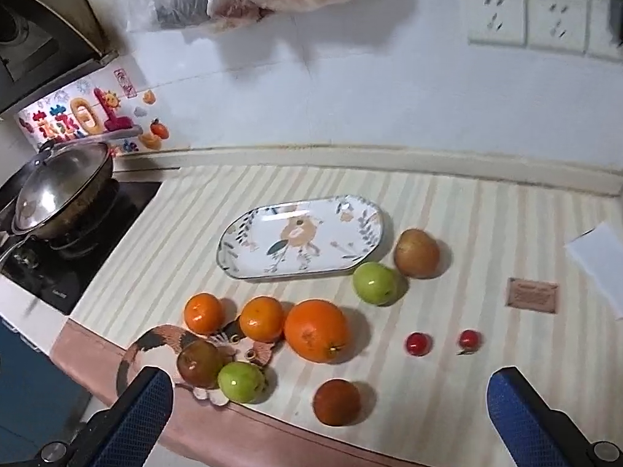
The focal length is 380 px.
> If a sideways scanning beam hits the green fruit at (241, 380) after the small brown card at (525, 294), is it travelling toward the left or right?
Left
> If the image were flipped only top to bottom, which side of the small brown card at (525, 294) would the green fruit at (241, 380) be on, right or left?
Left
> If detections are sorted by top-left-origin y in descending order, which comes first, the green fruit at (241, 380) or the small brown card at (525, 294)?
The green fruit
